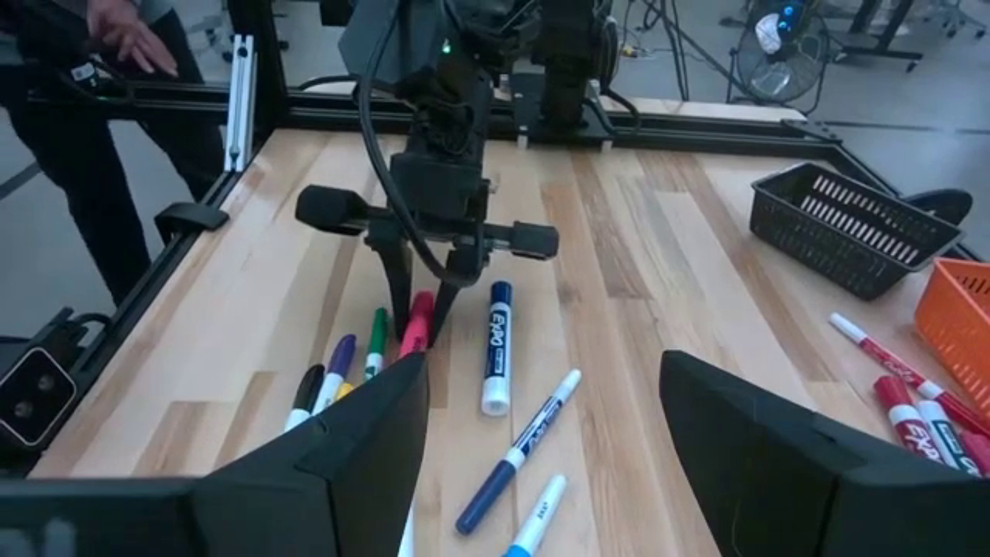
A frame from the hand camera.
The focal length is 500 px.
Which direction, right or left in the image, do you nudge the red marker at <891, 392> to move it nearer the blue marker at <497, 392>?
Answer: left
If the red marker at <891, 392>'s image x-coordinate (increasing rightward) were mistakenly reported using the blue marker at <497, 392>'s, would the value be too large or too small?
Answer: too small
